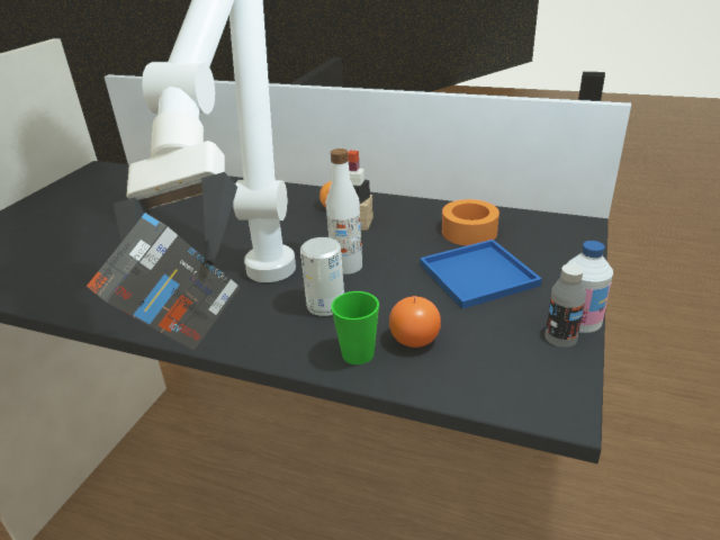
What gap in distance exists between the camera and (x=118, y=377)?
6.253 ft

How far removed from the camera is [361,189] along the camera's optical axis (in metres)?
1.215

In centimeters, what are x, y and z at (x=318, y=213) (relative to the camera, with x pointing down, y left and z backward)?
(-12.8, 9.3, -132.7)

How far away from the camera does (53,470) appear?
1702 millimetres

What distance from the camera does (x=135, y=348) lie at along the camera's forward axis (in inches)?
38.21

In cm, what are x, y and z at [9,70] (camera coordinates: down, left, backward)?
(-47.1, 82.6, -138.7)

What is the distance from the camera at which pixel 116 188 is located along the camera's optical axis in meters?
1.498

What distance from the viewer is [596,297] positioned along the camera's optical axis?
0.895 meters

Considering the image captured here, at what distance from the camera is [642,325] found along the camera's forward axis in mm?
2336

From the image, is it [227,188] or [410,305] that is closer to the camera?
[227,188]

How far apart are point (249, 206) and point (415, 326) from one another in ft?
1.204

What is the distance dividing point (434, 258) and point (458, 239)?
0.086m

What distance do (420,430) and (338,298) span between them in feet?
3.885

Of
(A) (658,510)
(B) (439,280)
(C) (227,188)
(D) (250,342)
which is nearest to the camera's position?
(C) (227,188)

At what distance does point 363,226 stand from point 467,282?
28.8 cm

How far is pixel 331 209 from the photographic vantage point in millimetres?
1044

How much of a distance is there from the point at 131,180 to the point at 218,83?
2.910 ft

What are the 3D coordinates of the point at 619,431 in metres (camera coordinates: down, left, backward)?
(0.519, -0.834, -1.893)

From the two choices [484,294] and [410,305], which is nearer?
[410,305]

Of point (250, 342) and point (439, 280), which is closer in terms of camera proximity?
point (250, 342)

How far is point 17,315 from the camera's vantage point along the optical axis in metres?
1.045

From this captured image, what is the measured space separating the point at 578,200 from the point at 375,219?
0.501 meters

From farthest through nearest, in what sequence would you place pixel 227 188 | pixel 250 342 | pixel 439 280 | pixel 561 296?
pixel 439 280, pixel 250 342, pixel 561 296, pixel 227 188
